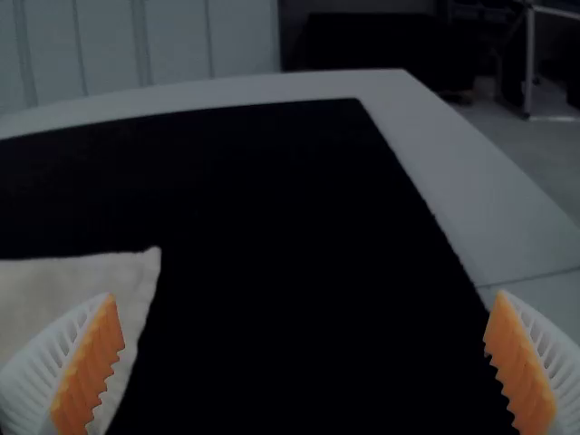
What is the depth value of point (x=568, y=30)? around 2834 mm
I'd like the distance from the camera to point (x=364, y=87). around 995 mm
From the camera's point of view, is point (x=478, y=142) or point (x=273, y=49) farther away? point (x=273, y=49)
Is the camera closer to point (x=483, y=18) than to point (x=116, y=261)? no
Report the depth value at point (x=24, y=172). around 664 mm
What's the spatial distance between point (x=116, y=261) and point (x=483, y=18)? around 3996 mm
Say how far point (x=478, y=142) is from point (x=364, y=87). around 338 mm
